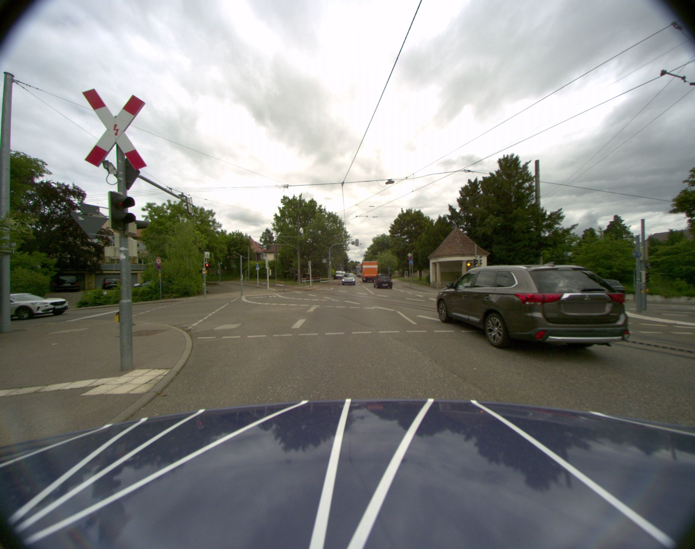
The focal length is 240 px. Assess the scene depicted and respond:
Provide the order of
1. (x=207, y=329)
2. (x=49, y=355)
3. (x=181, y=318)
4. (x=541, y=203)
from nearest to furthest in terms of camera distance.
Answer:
(x=49, y=355)
(x=207, y=329)
(x=181, y=318)
(x=541, y=203)

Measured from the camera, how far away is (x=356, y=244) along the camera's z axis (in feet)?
113

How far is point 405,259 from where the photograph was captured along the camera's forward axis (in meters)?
40.4

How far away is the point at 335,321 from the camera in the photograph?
28.3ft

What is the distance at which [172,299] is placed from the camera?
21225mm

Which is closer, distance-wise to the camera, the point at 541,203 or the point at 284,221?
the point at 541,203

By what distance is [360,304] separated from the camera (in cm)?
1353

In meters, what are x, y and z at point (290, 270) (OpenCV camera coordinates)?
(-11.11, -1.37, 46.40)

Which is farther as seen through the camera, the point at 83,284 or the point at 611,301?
the point at 83,284

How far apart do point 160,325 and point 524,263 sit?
26.5 metres

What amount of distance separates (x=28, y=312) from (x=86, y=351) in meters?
13.1

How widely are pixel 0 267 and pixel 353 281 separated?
28.9 meters

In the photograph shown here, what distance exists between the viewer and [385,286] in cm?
2480

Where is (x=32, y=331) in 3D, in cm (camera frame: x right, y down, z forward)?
(-1165, 201, 899)

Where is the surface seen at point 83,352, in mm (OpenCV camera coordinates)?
(-6471, 1827, 5950)

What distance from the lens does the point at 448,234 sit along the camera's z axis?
26.2 metres

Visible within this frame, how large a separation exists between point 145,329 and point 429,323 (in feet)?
32.9

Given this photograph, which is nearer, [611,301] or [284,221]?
[611,301]

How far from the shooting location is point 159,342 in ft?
22.1

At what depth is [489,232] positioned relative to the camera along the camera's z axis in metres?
21.2

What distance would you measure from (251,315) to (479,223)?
2343 cm

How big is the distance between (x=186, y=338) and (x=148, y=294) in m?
18.2

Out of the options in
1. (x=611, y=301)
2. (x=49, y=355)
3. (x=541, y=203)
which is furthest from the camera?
(x=541, y=203)
